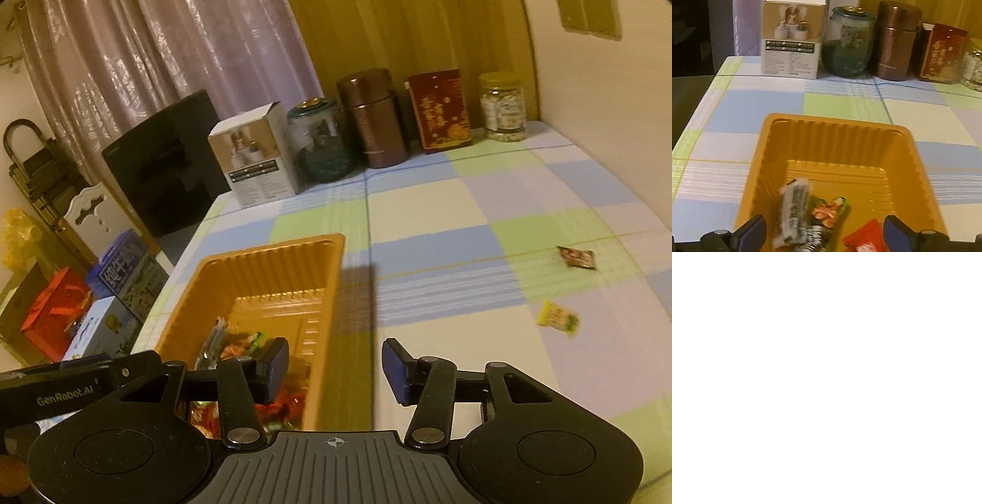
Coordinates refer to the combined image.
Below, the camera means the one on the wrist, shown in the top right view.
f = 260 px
range to the orange tray at (840, 130) ... 37.9 cm
depth to the point at (893, 185) ... 36.4 cm
range to the point at (718, 162) ... 37.1 cm
